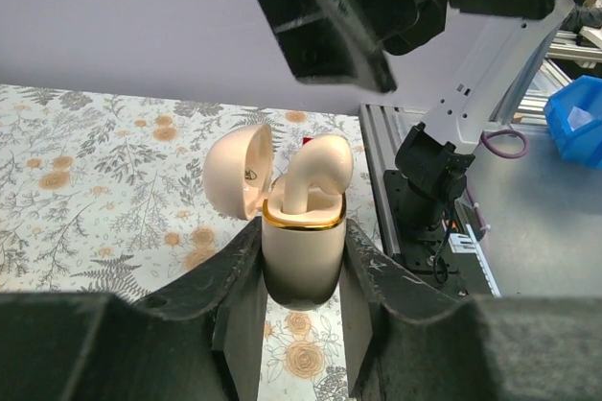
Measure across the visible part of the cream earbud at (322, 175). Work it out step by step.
Actual span ≈ 1.7 cm
Edge pixels: (286, 172), (350, 178)
Apparent span = sqrt((350 - 286)^2 + (178 - 172)^2) = 64 px
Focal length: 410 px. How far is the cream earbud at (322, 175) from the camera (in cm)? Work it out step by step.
Depth = focal length * actual span / apparent span = 410 * 1.7 / 64 = 10.9 cm
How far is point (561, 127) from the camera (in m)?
0.772
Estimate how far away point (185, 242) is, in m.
0.533
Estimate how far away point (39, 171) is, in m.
0.598
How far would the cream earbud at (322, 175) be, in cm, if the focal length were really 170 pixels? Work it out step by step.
Depth = focal length * actual span / apparent span = 170 * 1.7 / 64 = 4.5 cm
